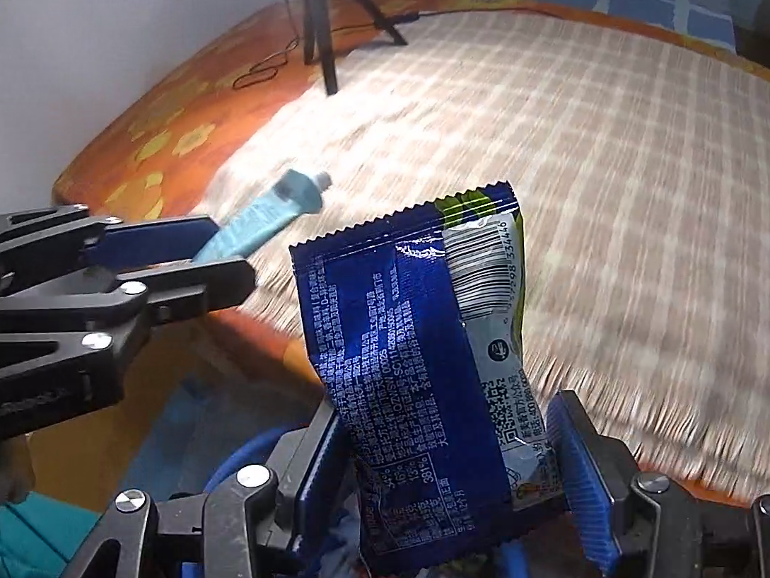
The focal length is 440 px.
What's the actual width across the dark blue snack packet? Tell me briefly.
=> roughly 4.6 cm
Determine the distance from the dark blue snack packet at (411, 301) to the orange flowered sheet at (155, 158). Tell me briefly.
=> Straight line: 56.5 cm.
